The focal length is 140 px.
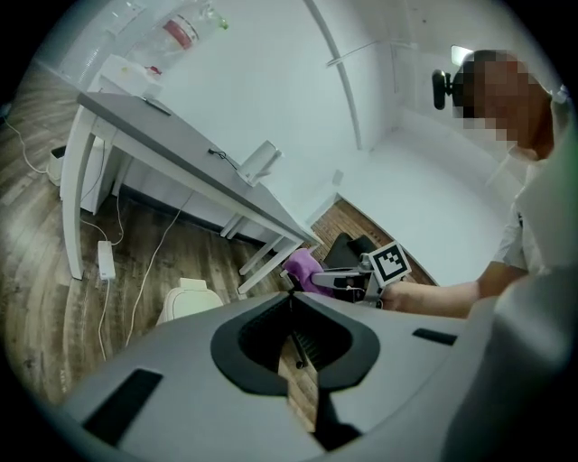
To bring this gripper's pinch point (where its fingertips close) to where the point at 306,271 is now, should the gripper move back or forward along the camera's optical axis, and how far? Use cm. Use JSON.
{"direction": "forward", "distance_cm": 16.9}

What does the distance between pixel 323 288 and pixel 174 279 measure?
93.3 centimetres

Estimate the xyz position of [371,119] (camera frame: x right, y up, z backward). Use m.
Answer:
(1.117, 1.473, -1.405)

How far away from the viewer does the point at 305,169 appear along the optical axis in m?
1.51

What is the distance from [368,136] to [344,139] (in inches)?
20.77

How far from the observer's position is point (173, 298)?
320 mm

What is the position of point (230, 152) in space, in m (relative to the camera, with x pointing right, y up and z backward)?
(-0.471, 0.608, -0.970)

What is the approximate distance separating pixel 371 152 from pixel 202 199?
245.0 centimetres

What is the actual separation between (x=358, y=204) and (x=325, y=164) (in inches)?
27.31

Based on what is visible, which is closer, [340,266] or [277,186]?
[340,266]

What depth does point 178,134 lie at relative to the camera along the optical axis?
363 millimetres

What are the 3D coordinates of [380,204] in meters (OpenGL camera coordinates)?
(1.193, 0.303, -1.586)

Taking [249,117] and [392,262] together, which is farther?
[249,117]

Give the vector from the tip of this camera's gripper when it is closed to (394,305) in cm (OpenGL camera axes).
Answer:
(19.6, -9.9, -9.7)

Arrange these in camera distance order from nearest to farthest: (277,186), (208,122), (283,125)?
(208,122)
(283,125)
(277,186)

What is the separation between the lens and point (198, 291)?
41.2 cm

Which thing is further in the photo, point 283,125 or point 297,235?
point 283,125

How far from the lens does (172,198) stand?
36.97 inches

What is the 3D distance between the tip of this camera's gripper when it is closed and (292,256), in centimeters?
18.7

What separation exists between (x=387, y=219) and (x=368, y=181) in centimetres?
62.8

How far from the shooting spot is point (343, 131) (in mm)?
1391

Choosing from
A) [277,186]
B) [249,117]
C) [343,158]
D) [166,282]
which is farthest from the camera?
[343,158]

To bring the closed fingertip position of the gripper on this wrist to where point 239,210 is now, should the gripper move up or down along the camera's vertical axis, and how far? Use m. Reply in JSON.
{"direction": "up", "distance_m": 0.119}

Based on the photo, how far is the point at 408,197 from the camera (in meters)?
1.41

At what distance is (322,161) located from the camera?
1562 millimetres

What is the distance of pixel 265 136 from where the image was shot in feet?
3.37

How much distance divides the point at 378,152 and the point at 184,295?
2.70 metres
